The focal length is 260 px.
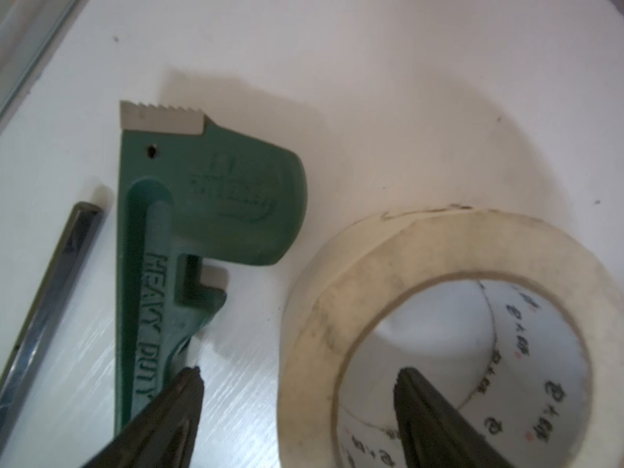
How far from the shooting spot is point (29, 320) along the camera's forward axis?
0.306 feet

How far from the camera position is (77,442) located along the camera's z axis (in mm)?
106

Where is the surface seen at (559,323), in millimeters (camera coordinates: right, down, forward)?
(78, 26, 87)

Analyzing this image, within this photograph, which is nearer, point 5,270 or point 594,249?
point 5,270

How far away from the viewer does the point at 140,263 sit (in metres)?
0.085

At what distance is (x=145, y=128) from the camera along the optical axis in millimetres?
76

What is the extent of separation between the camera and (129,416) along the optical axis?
9.4 cm

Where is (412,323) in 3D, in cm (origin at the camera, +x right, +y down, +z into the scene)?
(4.3, 3.6, 11.6)

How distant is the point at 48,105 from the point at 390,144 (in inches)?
5.06

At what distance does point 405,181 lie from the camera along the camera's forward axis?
0.352 ft

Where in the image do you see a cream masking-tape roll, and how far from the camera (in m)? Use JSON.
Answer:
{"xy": [452, 251], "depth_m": 0.074}

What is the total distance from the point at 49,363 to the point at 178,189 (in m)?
0.093

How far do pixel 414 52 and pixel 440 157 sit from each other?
39 mm

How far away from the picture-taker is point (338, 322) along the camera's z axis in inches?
2.90

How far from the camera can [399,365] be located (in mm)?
117

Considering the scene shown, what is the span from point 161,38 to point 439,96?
0.350ft

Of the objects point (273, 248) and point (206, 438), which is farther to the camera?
point (206, 438)
